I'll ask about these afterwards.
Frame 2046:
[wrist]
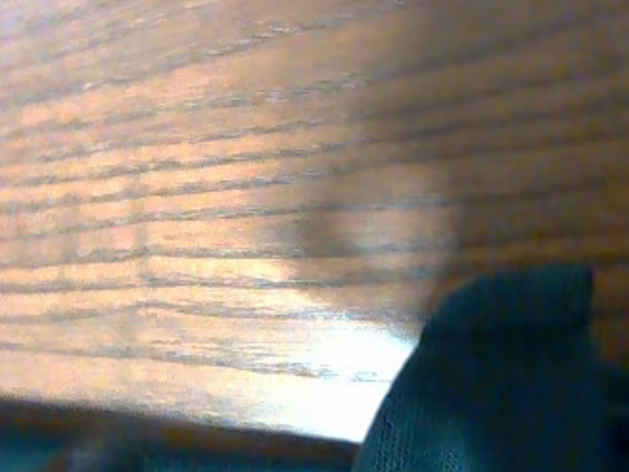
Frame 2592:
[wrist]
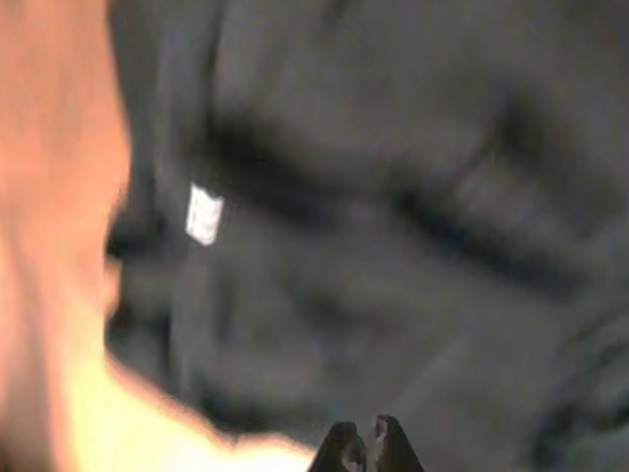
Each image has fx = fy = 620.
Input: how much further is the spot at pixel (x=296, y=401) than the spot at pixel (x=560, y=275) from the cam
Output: 7.0 centimeters.
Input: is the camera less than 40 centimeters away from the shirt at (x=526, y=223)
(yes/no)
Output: Yes.
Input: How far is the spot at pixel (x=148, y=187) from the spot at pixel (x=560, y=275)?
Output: 18.7 centimeters.
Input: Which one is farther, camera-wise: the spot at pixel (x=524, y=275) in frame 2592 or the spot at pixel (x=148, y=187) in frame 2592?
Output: The spot at pixel (x=148, y=187) in frame 2592.
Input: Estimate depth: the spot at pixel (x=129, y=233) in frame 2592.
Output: 30.5 centimeters.
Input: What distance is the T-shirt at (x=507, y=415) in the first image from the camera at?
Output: 8.7 centimeters.
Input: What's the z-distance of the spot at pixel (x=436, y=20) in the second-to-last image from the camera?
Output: 10.3 centimeters.
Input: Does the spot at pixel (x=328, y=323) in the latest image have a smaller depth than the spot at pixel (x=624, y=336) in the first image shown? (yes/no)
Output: No.
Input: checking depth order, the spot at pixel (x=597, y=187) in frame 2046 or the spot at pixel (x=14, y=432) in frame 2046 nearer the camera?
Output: The spot at pixel (x=597, y=187) in frame 2046.
